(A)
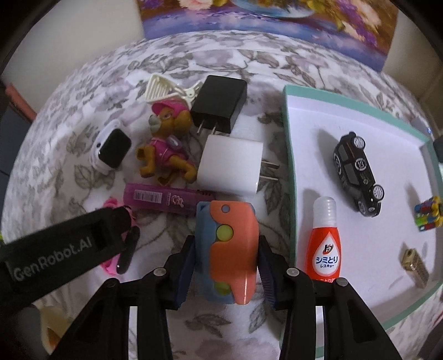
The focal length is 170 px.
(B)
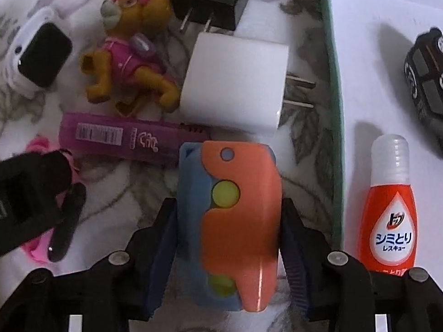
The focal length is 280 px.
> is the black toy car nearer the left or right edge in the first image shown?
right
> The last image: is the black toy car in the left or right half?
right
